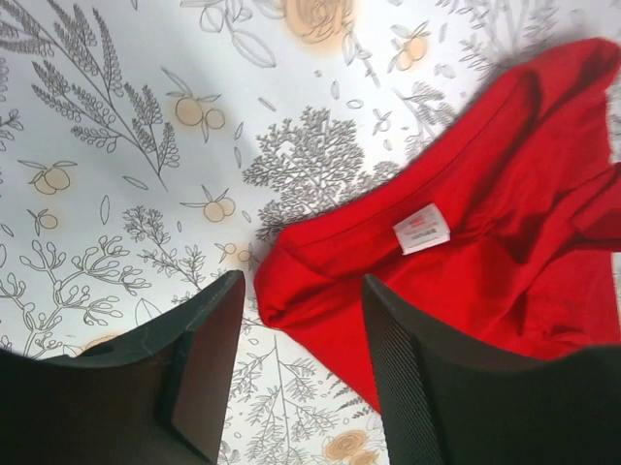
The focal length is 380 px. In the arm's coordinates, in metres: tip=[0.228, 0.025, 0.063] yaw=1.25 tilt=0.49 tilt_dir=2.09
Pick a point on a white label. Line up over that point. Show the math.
White label: pixel (423, 230)
Going straight down, the gripper lands at: (265, 221)
Gap right in the image ≈ 0.080 m
Gap up in the image ≈ -0.007 m
Image right, in the arm's axes = (cos(yaw), sin(yaw)) = (cos(1.25), sin(1.25)) = (0.315, 0.949)
Image up, in the arm's axes = (-sin(yaw), cos(yaw)) = (-0.949, 0.315)
Move = gap right * image right + gap up * image up = 0.080 * (0.315, 0.949) + (-0.007) * (-0.949, 0.315) = (0.032, 0.074) m
Target = tip + move = (0.228, 0.025) + (0.032, 0.074) = (0.260, 0.099) m
Distance to move = sqrt(0.032^2 + 0.074^2) = 0.081 m
Lined up before moving (within 0.02 m)? 0.081 >= 0.02, so no
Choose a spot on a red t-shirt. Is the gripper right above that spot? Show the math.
Red t-shirt: pixel (520, 178)
Going straight down, the gripper lands at: (265, 221)
Gap right in the image ≈ 0.147 m
Gap up in the image ≈ 0.011 m
Image right, in the arm's axes = (cos(yaw), sin(yaw)) = (cos(1.25), sin(1.25)) = (0.315, 0.949)
Image up, in the arm's axes = (-sin(yaw), cos(yaw)) = (-0.949, 0.315)
Move = gap right * image right + gap up * image up = 0.147 * (0.315, 0.949) + 0.011 * (-0.949, 0.315) = (0.036, 0.143) m
Target = tip + move = (0.228, 0.025) + (0.036, 0.143) = (0.264, 0.168) m
Distance to move = sqrt(0.036^2 + 0.143^2) = 0.147 m
Lined up (within 0.02 m)? 0.147 >= 0.02, so no
